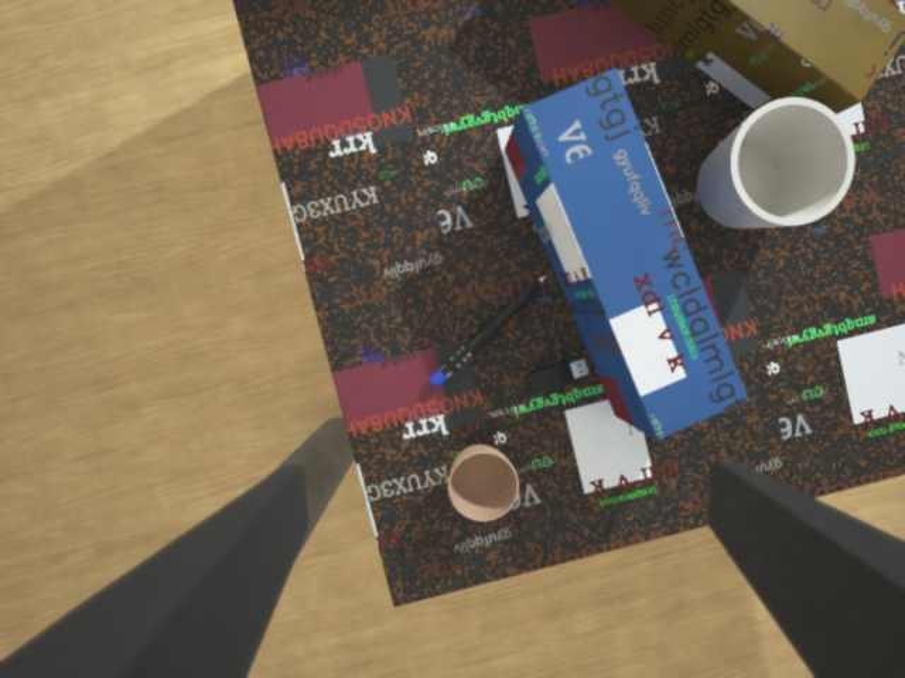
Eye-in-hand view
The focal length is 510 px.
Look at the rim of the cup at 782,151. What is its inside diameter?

0.072m

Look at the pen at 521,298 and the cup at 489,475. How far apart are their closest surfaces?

0.049m

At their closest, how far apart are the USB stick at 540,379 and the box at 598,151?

0.006m

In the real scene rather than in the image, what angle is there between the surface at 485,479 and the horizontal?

0°

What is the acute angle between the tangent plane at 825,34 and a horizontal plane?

0°

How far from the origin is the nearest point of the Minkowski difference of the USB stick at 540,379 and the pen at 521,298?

0.040m

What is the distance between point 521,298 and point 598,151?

0.114m

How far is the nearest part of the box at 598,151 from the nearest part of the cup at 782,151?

0.051m

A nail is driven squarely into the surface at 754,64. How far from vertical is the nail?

90°

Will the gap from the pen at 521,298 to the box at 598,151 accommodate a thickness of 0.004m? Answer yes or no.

yes

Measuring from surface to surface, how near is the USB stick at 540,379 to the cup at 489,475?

0.049m

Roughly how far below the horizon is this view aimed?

87°

